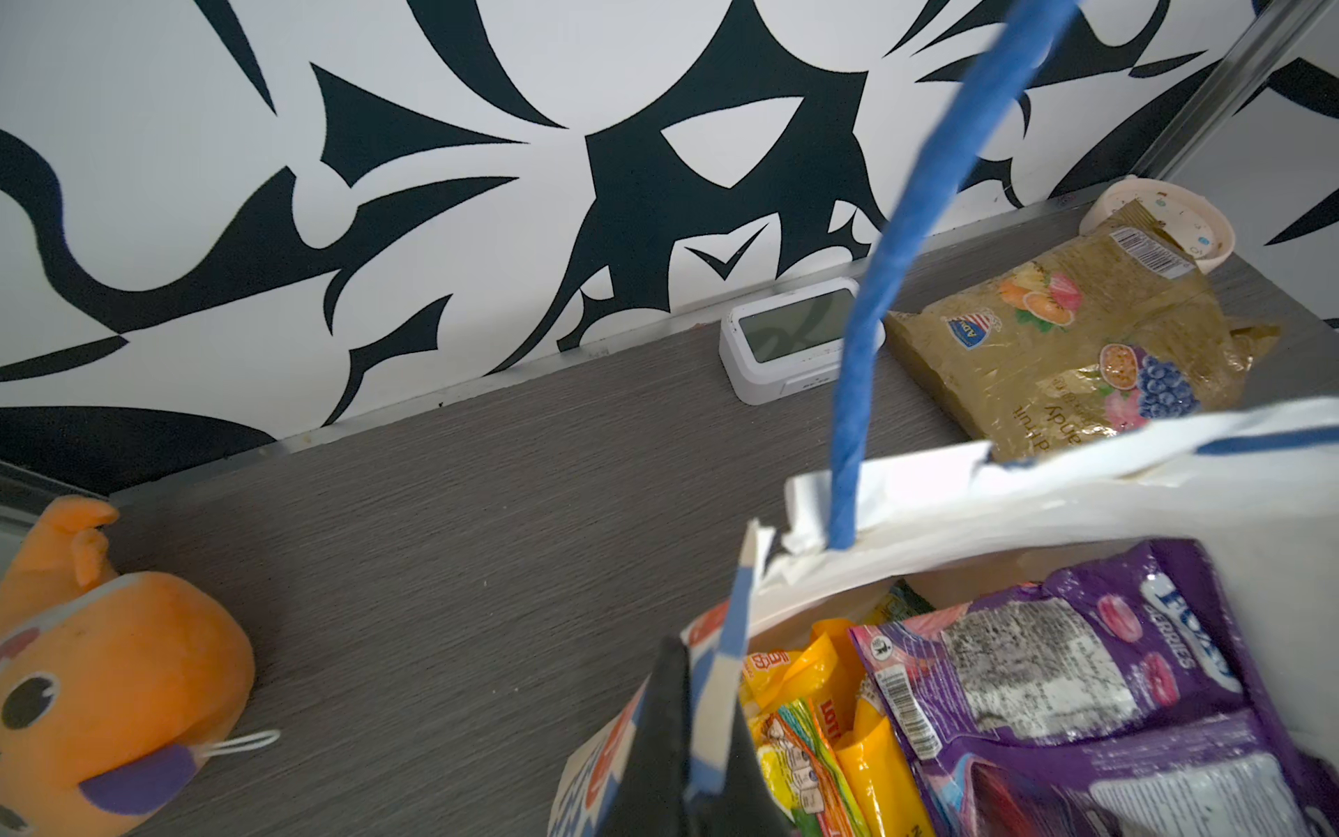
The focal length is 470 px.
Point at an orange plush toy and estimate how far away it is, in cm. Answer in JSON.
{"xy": [127, 667], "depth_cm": 24.2}
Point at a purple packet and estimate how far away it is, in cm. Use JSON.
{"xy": [1076, 699], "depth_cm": 17.2}
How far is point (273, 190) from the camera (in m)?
0.289
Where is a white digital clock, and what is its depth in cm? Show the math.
Pixel: (778, 333)
Edges: (781, 294), (808, 389)
Size in the image = sqrt((808 - 781)**2 + (389 - 294)**2) = 99 px
Real size ~ 8.4 cm
Depth = focal length * real size / size in the image = 470 * 8.4 / 99 = 39.9 cm
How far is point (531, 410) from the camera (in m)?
0.423
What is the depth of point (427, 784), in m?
0.292
